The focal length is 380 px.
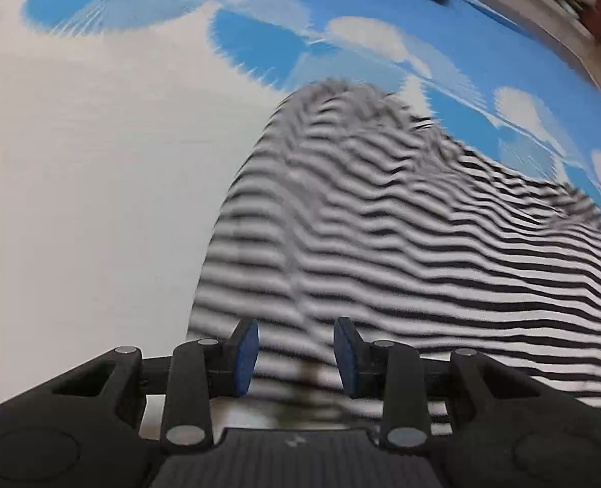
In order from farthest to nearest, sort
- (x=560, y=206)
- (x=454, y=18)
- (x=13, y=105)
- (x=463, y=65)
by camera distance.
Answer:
(x=454, y=18) → (x=463, y=65) → (x=560, y=206) → (x=13, y=105)

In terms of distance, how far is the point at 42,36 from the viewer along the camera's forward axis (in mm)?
304

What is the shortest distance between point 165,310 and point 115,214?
7.9 cm

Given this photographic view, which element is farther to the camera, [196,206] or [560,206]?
[560,206]

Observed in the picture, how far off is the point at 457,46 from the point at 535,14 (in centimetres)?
94.1

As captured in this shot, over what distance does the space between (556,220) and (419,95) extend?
238 mm

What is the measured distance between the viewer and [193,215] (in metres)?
0.26

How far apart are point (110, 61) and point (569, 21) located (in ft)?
5.37

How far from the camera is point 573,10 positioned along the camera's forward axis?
1.01 meters

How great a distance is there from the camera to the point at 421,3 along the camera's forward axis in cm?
67.9

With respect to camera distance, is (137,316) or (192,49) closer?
(137,316)

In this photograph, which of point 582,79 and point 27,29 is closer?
point 27,29

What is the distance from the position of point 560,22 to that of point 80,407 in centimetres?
173.8

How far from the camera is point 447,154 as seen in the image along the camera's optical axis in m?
0.37

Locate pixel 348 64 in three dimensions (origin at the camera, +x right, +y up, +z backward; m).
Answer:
(0.059, 0.223, -0.428)

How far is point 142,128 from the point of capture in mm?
283

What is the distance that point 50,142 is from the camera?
249 mm

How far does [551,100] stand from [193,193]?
0.79 meters

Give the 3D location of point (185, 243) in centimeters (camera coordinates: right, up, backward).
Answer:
(-7.8, 0.0, -24.6)

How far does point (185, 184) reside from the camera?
0.886ft

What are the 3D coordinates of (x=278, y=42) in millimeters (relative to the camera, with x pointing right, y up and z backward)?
(-27, 244, -408)

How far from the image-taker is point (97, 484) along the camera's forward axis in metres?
0.04

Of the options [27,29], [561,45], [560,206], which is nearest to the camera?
[27,29]
